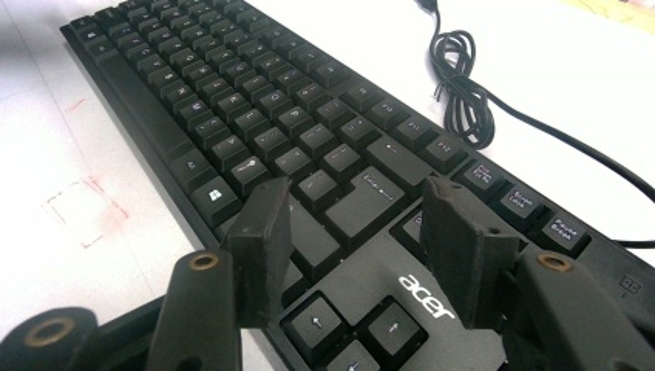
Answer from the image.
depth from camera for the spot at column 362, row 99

Approx. 7.3 in

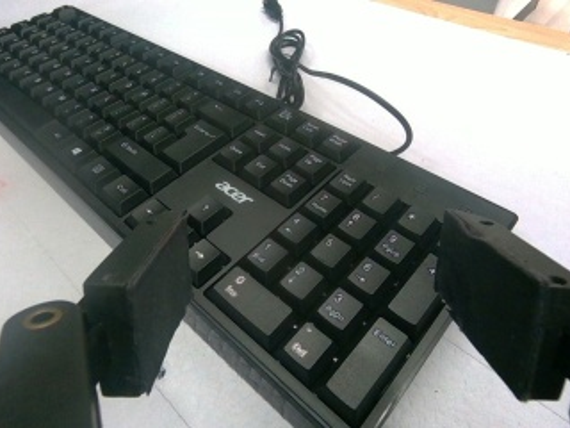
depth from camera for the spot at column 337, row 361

Approx. 5.4 in

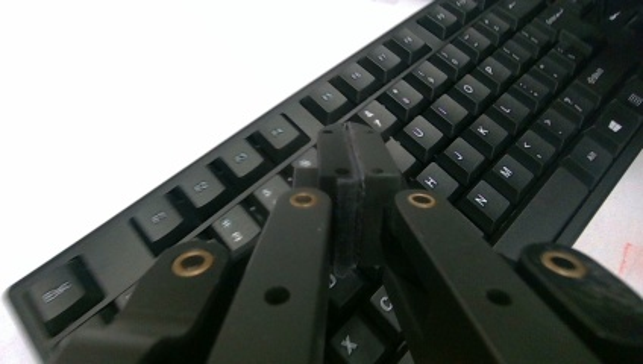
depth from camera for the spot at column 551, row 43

Approx. 6.9 in

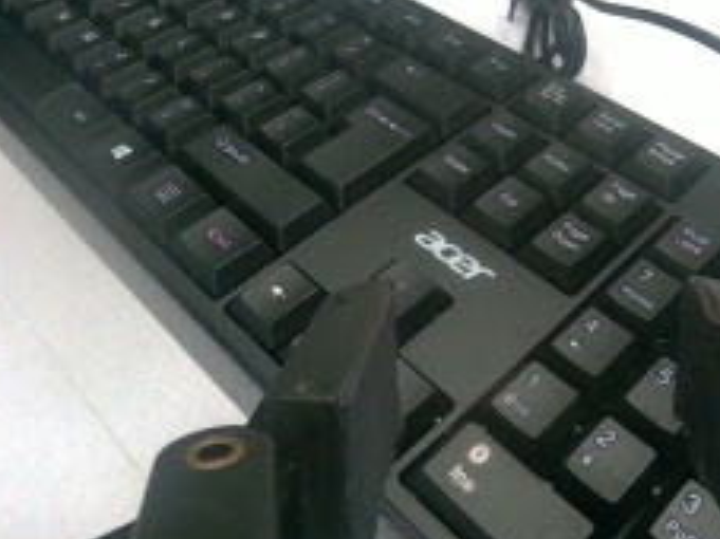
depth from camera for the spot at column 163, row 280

Approx. 6.9 in

